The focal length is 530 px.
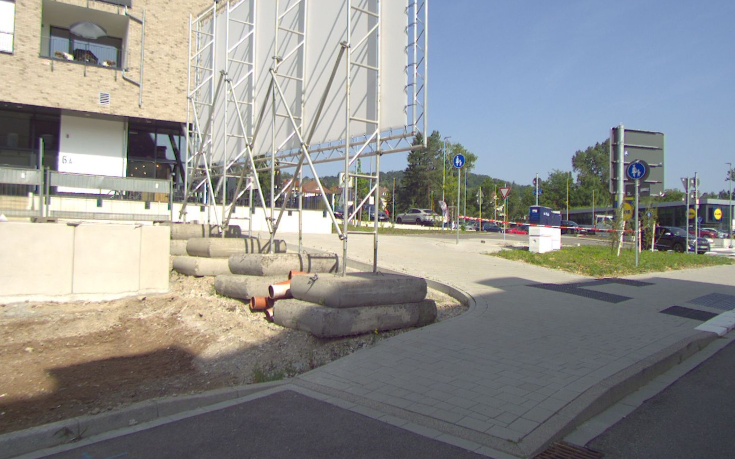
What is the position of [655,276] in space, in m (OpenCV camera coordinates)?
(6.21, 0.98, 12.14)

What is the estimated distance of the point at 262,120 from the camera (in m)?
9.21

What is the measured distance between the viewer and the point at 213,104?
10.5 metres

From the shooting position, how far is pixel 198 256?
8.36 metres

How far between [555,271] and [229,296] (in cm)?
741

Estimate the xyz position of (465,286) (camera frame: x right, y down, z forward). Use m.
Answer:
(1.65, 0.93, 9.20)

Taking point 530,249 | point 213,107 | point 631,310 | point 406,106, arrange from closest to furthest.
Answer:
point 406,106, point 631,310, point 213,107, point 530,249

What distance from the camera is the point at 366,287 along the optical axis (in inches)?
245

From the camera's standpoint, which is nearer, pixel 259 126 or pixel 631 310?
pixel 631 310

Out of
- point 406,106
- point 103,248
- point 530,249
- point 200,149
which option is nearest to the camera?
point 406,106

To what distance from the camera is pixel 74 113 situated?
2550cm

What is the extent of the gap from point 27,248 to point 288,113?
171 inches

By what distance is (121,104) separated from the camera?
24.9 meters

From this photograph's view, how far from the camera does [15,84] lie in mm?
22432

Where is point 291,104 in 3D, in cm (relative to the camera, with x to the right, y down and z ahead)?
(-126, -199, 856)

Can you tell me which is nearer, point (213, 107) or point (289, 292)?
point (289, 292)

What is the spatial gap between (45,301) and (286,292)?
3.33 metres

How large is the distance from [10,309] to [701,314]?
972 cm

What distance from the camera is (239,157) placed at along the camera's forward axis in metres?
9.79

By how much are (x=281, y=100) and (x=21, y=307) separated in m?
4.89

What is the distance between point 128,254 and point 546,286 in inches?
284

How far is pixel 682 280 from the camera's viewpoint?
11744mm

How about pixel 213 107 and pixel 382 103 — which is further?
pixel 213 107
